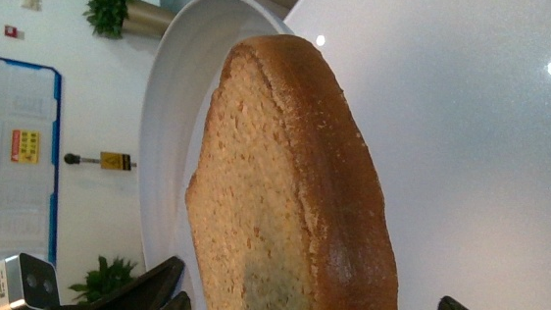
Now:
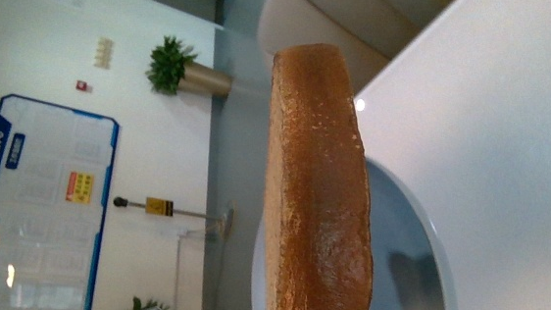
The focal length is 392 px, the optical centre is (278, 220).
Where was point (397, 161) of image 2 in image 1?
[337, 75]
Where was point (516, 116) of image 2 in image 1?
[462, 1]
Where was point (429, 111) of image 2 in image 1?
[369, 11]
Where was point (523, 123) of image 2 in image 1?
[469, 8]
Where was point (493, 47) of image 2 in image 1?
out of view
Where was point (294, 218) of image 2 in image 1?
moved
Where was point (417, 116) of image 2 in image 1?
[356, 19]
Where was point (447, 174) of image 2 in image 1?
[389, 81]
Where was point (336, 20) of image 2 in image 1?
out of view
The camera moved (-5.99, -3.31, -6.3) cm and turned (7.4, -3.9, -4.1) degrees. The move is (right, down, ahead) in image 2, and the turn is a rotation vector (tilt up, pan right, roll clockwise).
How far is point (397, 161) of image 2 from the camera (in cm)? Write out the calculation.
Match in image 1: (337, 75)
Lens distortion: small
With the camera's turn undone = (337, 75) rotated by (-7.4, 3.9, 4.1) degrees = (370, 134)
Disparity in x = 370 − 397 = -27 px
Pixels from centre = 370 − 278 = 92 px
Depth = (focal length × move right − pixels from centre × move ahead) ÷ disparity = (392 × (-5.99) − 92 × (-6.3)) ÷ (-27) = (-2348.08 − (-579.6)) ÷ (-27) = -1768.48 ÷ (-27) = 65.5 cm
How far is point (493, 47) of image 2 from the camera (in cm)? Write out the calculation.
Match in image 1: out of view, so can't triangulate
Depth ≈ 53.2 cm
